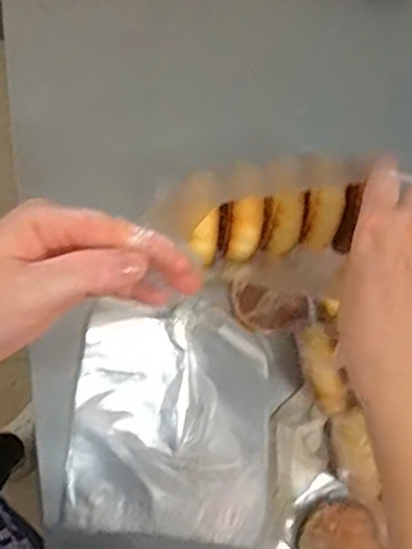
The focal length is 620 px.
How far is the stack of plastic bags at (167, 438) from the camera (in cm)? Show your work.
Opposite edges: (202, 297), (202, 543)
Real size ~ 22.6 cm
Size in the image = 543 - 297 = 246 px
Depth = focal length * real size / size in the image = 620 * 22.6 / 246 = 57.0 cm
